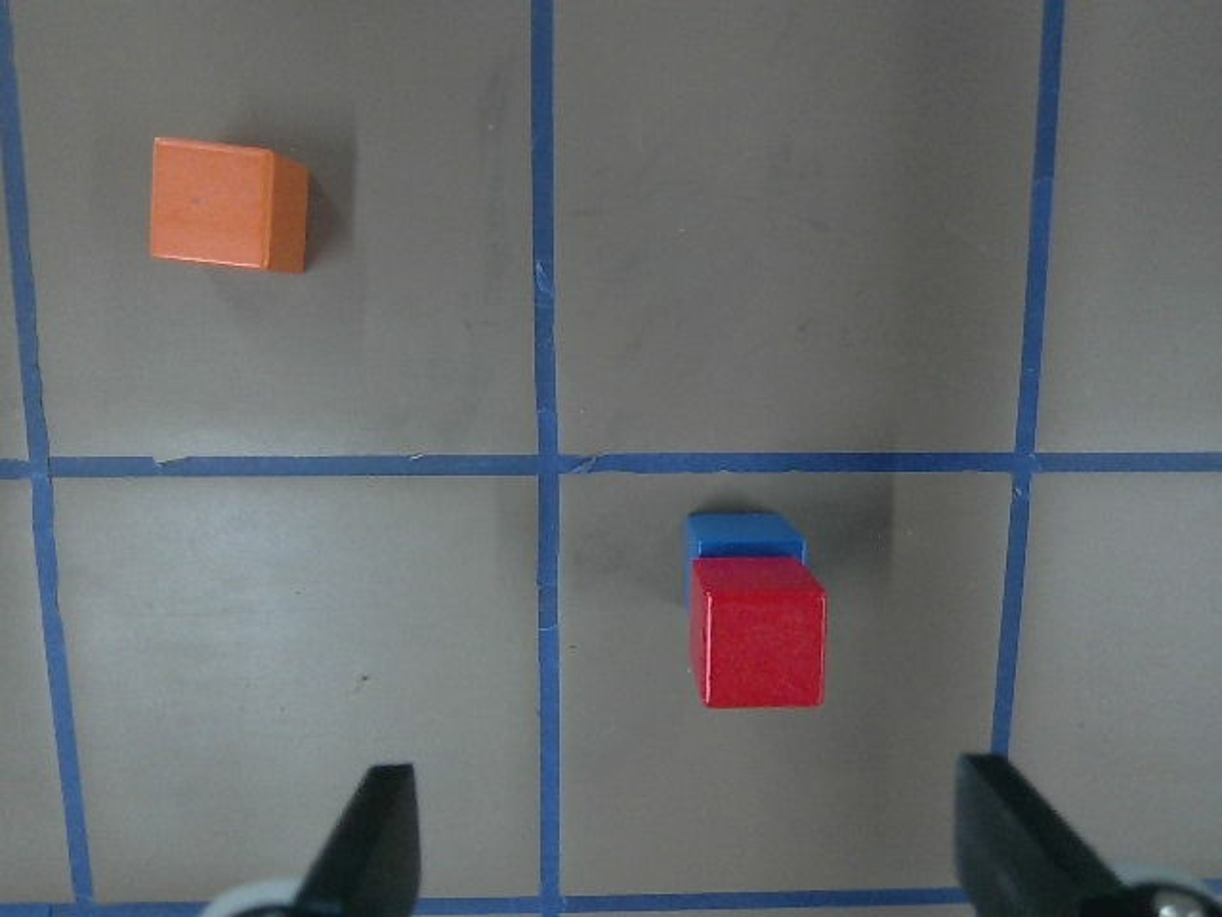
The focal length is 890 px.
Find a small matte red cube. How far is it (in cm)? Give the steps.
Position in the image: (757, 606)
Edge pixels: (758, 558), (758, 705)
Size in the image = 705 - 558 = 147 px
Real size ≈ 6.2 cm
Distance from the camera = focal length · real size / size in the image = 890 · 6.2 / 147 = 37.5 cm
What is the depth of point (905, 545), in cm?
44.8
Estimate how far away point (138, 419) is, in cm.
42.6
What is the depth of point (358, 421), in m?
0.429
